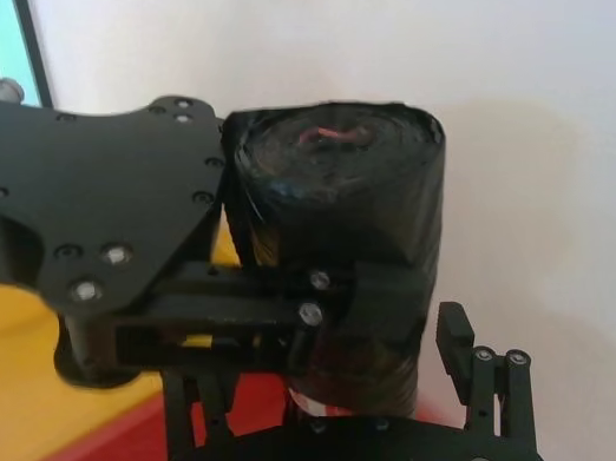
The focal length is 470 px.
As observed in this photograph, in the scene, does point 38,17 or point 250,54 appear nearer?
point 250,54

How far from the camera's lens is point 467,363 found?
129 mm

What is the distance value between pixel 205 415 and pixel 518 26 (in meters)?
0.166

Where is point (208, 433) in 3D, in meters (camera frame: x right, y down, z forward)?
(-0.022, 0.046, 0.106)

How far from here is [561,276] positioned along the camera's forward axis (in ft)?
0.601

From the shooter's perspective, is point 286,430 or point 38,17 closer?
point 286,430

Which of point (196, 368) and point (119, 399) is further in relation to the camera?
point (119, 399)

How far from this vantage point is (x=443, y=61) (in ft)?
0.650

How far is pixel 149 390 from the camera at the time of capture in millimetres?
249

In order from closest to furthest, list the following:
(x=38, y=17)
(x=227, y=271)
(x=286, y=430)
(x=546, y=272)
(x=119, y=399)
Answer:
(x=286, y=430)
(x=227, y=271)
(x=546, y=272)
(x=119, y=399)
(x=38, y=17)

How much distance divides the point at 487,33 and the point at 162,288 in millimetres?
154

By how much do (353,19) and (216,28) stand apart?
139 mm

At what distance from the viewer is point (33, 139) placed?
142mm

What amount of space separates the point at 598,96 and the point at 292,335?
0.131 meters

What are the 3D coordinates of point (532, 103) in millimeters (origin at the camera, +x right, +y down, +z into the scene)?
(85, -48, 171)

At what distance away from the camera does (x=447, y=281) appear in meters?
0.239

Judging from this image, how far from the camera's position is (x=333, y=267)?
4.23 inches

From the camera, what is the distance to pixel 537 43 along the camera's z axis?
16.2cm

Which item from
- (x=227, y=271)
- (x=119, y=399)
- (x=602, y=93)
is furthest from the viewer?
(x=119, y=399)

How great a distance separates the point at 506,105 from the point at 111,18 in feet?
1.468

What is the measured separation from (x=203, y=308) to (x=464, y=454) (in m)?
0.062

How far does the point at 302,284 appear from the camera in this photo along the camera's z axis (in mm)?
104

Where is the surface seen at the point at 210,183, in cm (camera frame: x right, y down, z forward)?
(-3.0, -1.4, 14.1)
